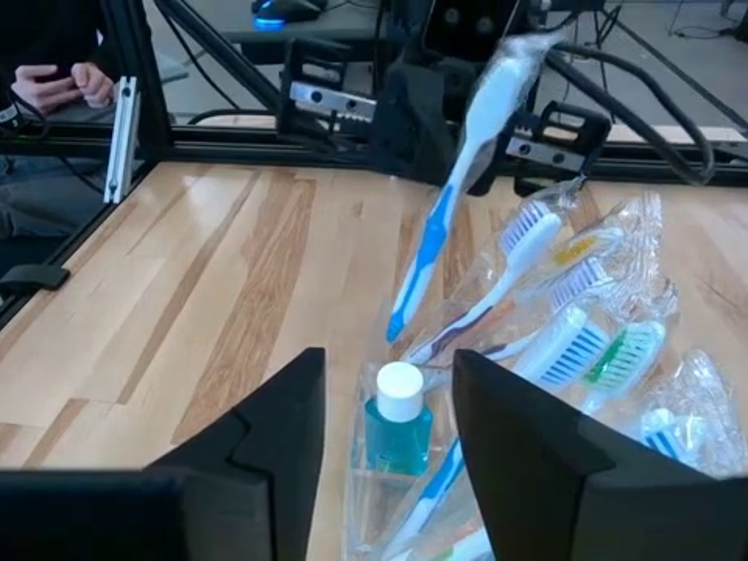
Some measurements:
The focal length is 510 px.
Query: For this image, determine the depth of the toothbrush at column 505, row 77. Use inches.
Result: approx. 7.4 inches
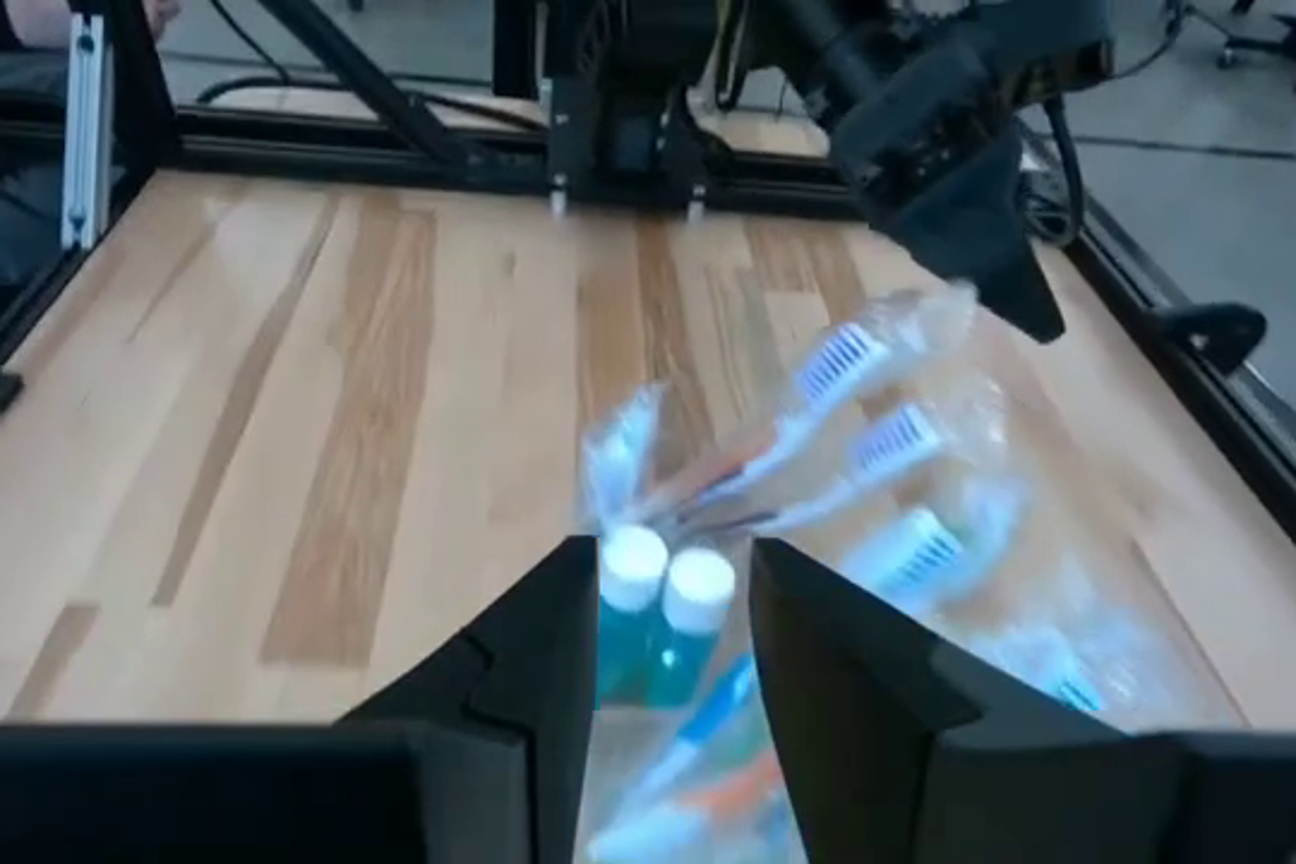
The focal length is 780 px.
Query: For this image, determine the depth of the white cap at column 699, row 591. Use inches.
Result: approx. 10.0 inches
